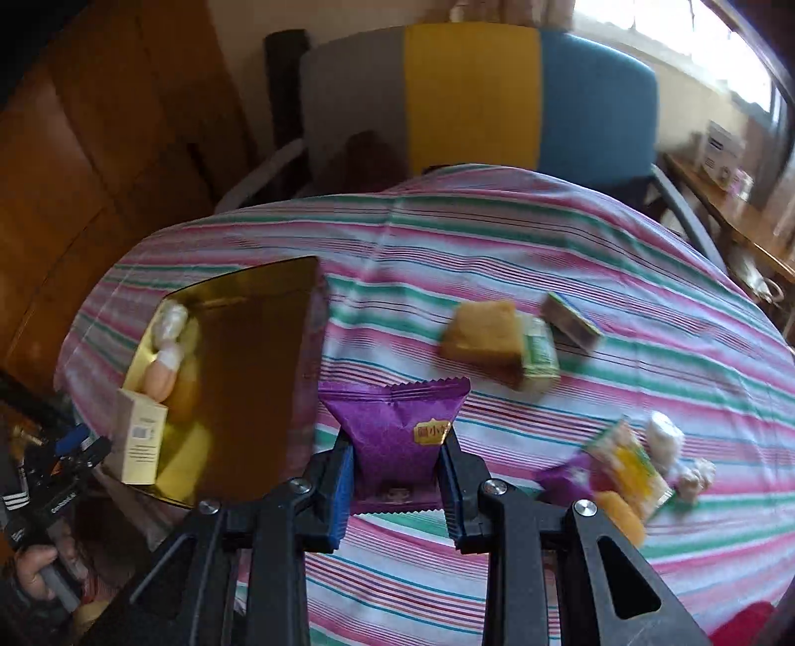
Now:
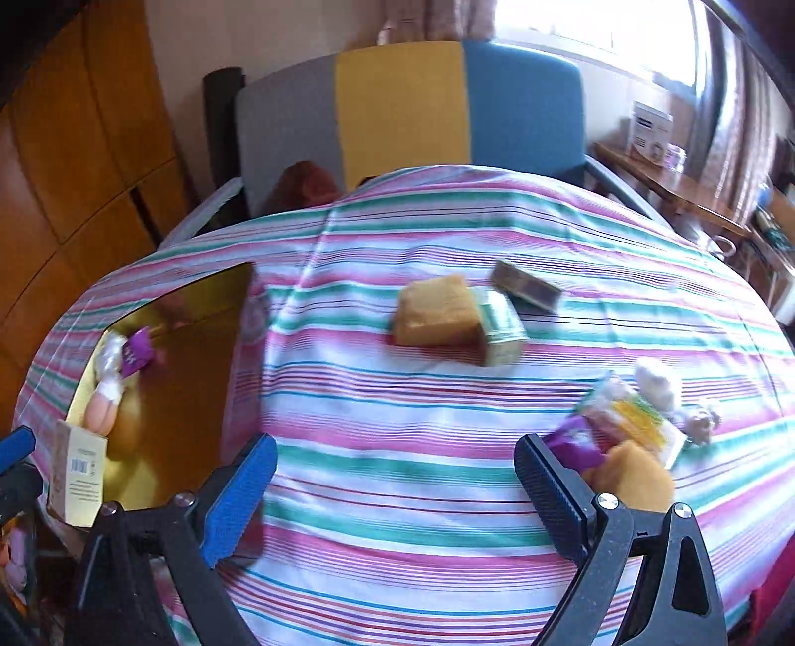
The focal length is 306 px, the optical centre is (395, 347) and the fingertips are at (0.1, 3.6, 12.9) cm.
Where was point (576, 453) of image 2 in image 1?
[570, 489]
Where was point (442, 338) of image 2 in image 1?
[485, 360]
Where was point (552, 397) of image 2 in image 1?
[569, 430]
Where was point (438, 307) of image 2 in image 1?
[486, 332]
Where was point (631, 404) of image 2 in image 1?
[631, 453]
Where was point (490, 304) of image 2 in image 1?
[533, 336]
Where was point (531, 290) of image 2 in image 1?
[572, 328]
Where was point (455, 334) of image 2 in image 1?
[497, 359]
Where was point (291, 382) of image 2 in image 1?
[347, 378]
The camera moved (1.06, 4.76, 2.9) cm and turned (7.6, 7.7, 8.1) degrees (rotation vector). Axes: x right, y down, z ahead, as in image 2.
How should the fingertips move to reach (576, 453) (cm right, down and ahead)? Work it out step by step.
Match in image 1: (570, 489)
Lens distortion: too large to triangulate
Depth ≈ 16.1 cm
Right of the camera ≈ 11.5 cm
Down from the camera ≈ 6.7 cm
Offset = (right, down, depth) − fingertips = (11.5, 6.7, 16.1) − (0.1, 3.6, 12.9) = (11.4, 3.1, 3.2) cm
Between the fingers? no
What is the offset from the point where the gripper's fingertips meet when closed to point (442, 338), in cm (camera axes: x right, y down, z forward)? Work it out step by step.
Match in image 1: (485, 360)
Lens distortion: small
Without the rotation = (485, 360) rotated by (-7.6, -7.7, -8.1) degrees = (446, 390)
Disparity in y = 390 − 338 = 52 px
Pixels from centre = 390 − 347 = 43 px
Depth = (focal length × move down − pixels from centre × move ahead) ÷ disparity = (306 × 4.76 − 43 × 2.9) ÷ 52 = (1456.56 − 124.7) ÷ 52 = 1331.86 ÷ 52 = 25.6 cm
Right of the camera = (x − centre x) × depth ÷ focal length = (442 − 395) × 25.6 ÷ 306 = 3.9 cm
Down from the camera = (y − centre y) × depth ÷ focal length = (338 − 347) × 25.6 ÷ 306 = -0.8 cm
Offset = (right, down, depth) − fingertips = (3.9, -0.8, 25.6) − (0.1, 3.6, 12.9) = (3.8, -4.4, 12.7) cm
Between the fingers? no
